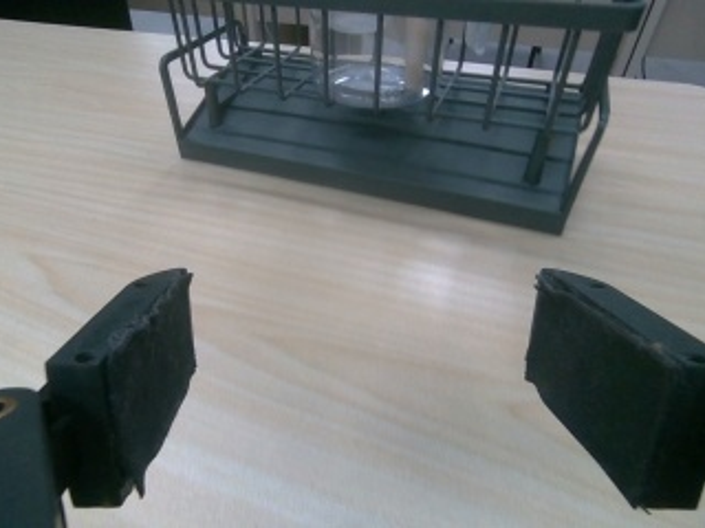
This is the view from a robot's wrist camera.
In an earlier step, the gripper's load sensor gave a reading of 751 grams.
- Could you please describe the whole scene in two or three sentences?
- A dark wire rack with a flat base stands on a pale wood-grain surface, with something clear and rounded inside it. Two dark gripper fingers with worn-looking pads reach in from the left and right edges. The area between them is empty.
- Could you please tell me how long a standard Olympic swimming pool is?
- 50 metres
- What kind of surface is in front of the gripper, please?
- A light wood-grain tabletop
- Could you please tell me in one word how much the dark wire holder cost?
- Unknown
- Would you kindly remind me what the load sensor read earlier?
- The load sensor read 751 grams.
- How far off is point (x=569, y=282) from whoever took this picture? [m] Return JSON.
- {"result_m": 0.094}
